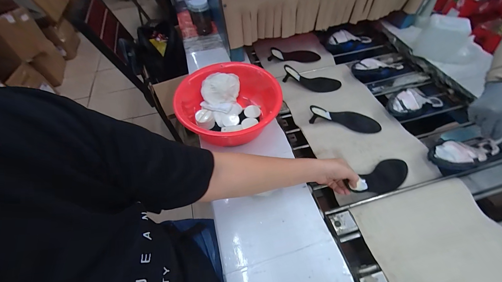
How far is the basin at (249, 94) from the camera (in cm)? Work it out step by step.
Opposite edges: (173, 102), (282, 102)
Actual size ≈ 31.2 cm
Size in pixels = 282 - 173 = 109 px
Focal length ≈ 210 px
Distance = focal length * actual size / size in pixels = 210 * 31.2 / 109 = 60.1 cm
